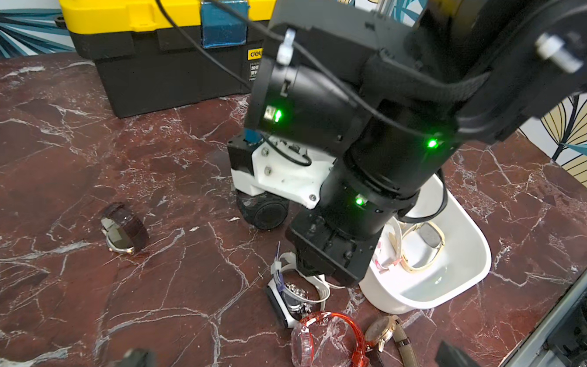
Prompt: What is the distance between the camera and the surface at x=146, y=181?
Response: 38.9 centimetres

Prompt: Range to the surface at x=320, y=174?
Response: 24.3 centimetres

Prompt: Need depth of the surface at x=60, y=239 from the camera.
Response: 32.5 centimetres

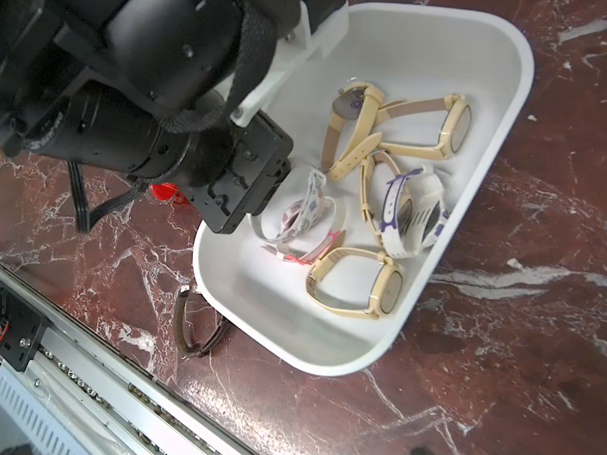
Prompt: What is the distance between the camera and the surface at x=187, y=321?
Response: 35.9 centimetres

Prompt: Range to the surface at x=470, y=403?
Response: 27.9 centimetres

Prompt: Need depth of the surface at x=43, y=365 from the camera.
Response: 39.6 centimetres

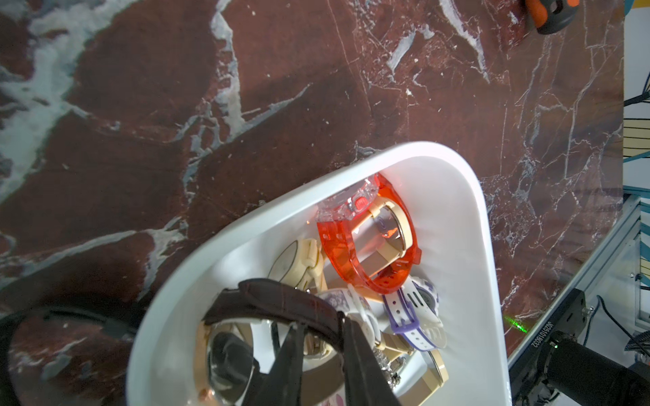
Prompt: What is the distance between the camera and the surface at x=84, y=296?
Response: 10.8 centimetres

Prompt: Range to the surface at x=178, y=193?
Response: 11.9 centimetres

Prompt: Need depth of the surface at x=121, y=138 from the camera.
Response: 10.7 centimetres

